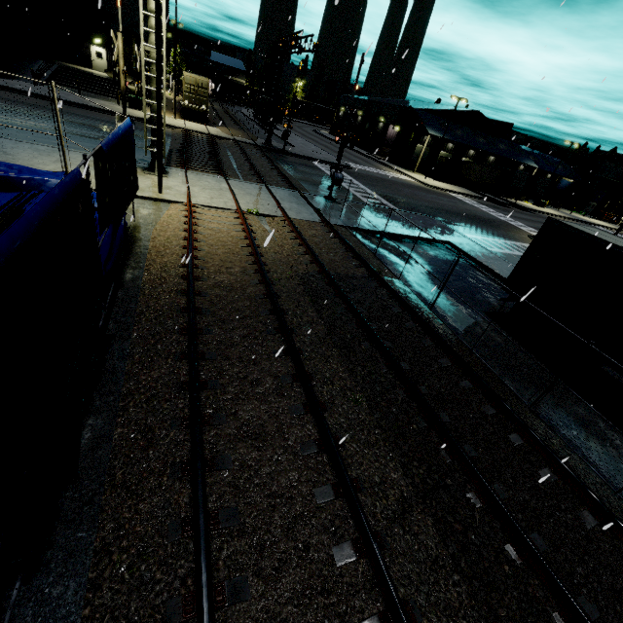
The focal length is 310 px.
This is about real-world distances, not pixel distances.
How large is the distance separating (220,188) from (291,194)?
14.5 ft

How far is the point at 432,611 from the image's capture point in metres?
3.79

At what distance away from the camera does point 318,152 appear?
1531 inches

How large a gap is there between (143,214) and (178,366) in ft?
26.5

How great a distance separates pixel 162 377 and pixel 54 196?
3219 millimetres

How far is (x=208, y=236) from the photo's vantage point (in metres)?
11.0

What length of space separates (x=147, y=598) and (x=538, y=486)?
252 inches

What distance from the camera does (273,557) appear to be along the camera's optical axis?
3840 millimetres

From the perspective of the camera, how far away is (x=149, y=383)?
18.0ft

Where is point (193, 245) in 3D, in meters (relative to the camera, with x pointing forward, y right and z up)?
(9.96, -3.78, 2.10)

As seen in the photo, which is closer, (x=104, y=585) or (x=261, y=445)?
(x=104, y=585)

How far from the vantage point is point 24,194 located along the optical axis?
384 inches

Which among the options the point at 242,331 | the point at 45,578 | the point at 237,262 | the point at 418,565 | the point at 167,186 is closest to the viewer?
the point at 45,578

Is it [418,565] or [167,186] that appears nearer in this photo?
[418,565]

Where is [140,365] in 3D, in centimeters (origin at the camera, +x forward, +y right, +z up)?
(579, -317, -100)

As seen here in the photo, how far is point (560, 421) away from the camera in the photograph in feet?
23.1

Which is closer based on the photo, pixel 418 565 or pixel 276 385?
pixel 418 565

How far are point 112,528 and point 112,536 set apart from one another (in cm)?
10

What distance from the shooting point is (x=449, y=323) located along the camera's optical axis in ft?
34.1

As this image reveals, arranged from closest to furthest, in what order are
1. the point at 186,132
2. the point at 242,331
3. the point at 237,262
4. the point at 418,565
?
the point at 418,565, the point at 242,331, the point at 237,262, the point at 186,132

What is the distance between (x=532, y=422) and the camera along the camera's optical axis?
282 inches

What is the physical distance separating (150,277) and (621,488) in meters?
11.3

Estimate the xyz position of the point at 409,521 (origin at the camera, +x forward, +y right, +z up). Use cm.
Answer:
(466, 146, -314)
